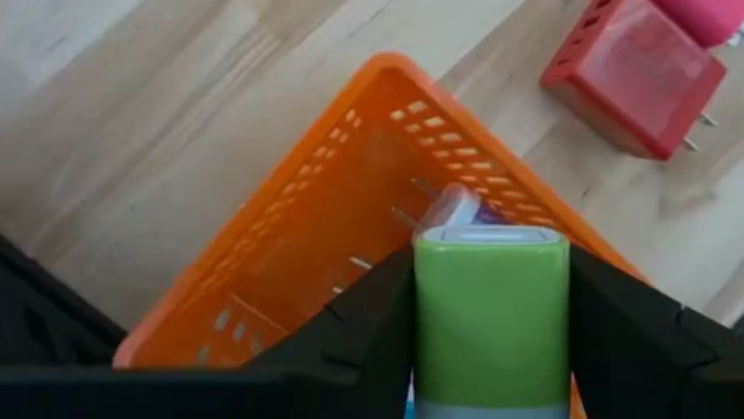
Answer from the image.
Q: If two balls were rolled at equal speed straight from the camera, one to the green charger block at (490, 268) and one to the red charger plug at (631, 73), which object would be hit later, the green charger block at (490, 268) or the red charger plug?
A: The red charger plug.
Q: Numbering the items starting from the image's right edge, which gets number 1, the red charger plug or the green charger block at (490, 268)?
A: The red charger plug.
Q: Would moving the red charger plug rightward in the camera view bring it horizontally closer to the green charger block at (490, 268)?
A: No.
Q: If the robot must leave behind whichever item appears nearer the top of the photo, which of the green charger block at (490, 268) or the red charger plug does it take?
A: The green charger block.
